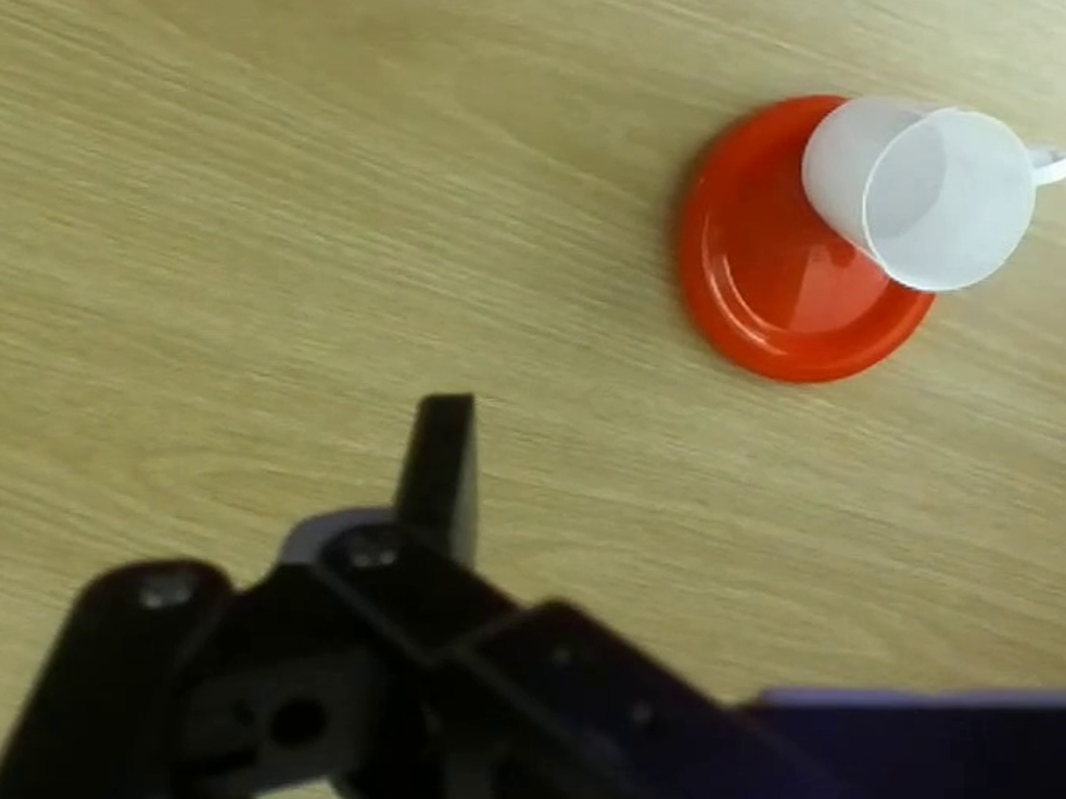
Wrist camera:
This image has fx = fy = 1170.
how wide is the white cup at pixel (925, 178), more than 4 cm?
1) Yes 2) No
1
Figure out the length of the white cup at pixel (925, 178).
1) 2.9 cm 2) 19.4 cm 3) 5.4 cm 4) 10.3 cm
4
